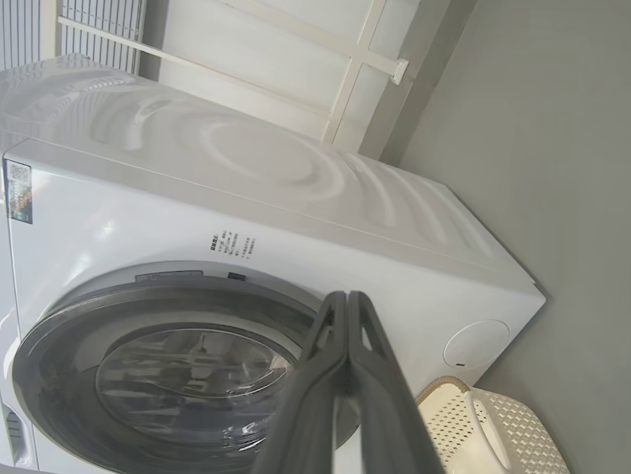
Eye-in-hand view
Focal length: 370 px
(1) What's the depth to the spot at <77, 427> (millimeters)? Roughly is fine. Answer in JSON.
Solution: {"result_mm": 530}
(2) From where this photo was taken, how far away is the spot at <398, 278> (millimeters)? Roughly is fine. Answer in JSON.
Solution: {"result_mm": 476}
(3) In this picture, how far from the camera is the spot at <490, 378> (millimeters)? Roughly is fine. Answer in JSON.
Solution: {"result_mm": 615}
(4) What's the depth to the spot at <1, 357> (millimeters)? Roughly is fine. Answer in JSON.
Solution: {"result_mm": 489}
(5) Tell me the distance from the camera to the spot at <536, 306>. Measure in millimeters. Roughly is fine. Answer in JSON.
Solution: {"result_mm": 530}
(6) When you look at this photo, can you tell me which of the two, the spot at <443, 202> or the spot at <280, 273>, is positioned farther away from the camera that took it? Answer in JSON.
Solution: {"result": "spot at <443, 202>"}
